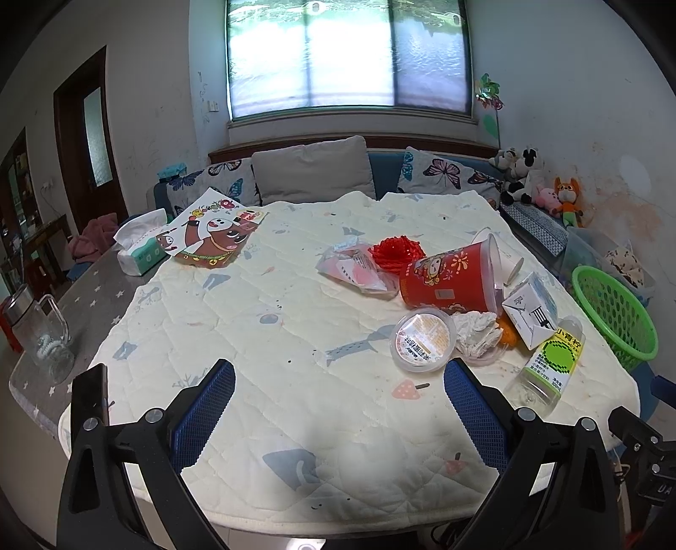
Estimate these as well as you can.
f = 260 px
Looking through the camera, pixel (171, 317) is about 13.3in away.
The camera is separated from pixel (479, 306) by 9.2in.
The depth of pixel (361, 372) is 10.1in.
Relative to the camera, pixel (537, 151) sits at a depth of 38.9in.
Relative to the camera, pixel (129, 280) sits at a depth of 17.5in.
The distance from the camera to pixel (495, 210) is 48.0in.
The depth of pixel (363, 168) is 47.9in.
